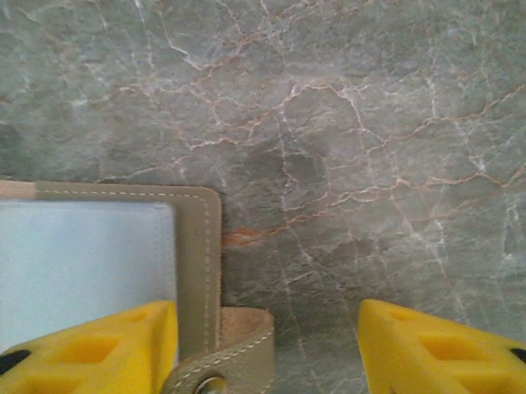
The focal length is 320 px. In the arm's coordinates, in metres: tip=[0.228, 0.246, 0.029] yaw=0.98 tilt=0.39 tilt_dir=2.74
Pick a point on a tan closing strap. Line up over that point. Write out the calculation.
Tan closing strap: pixel (233, 357)
Spot straight below the gripper: (270, 297)
Offset right in the image: about -0.008 m
Offset up in the image: about -0.006 m
Image right, in the arm's axes = (cos(yaw), sin(yaw)) = (cos(0.98), sin(0.98)) = (0.557, 0.830)
Image up, in the arm's axes = (-sin(yaw), cos(yaw)) = (-0.830, 0.557)
Move = offset right * image right + offset up * image up = -0.008 * (0.557, 0.830) + (-0.006) * (-0.830, 0.557) = (0.001, -0.010) m
New position = tip + move = (0.228, 0.246) + (0.001, -0.010) = (0.229, 0.236) m
Distance to move = sqrt(0.001^2 + (-0.010)^2) = 0.010 m
Lined up before the move (within 0.02 m)? 0.010 < 0.02, so yes
